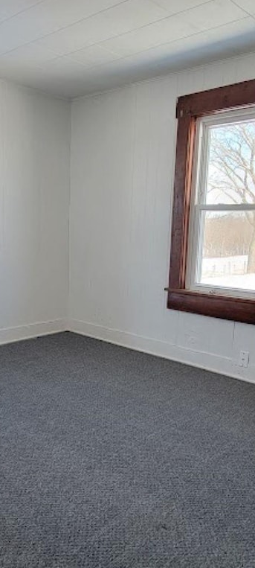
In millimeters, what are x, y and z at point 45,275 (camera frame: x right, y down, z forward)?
(-896, -89, 4792)

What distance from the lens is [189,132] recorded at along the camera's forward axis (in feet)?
12.8

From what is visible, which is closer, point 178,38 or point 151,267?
point 178,38

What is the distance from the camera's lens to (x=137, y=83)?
168 inches

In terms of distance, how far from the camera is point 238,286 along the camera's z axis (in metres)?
3.77

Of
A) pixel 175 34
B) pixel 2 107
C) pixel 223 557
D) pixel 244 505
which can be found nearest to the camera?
pixel 223 557

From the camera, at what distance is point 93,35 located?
3.16 m

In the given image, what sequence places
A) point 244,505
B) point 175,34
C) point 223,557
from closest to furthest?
1. point 223,557
2. point 244,505
3. point 175,34

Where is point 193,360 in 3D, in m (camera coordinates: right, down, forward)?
(0.58, 0.69, 3.98)

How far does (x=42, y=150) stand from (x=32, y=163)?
19 centimetres

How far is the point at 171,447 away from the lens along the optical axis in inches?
97.7

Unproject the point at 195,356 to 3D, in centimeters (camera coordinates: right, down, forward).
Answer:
(59, 65, 397)

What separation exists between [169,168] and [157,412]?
7.18ft

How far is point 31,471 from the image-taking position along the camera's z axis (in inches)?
84.1

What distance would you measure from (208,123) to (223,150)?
0.26 meters

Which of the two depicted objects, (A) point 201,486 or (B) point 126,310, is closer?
(A) point 201,486

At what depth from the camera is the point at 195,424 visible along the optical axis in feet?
9.12

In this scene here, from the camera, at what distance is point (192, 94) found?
3.86 meters

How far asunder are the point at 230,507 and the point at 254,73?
303 centimetres

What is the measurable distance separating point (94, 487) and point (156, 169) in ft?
9.63

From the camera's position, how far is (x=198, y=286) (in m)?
4.00

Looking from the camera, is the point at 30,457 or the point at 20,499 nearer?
the point at 20,499

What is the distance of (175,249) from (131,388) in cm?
134
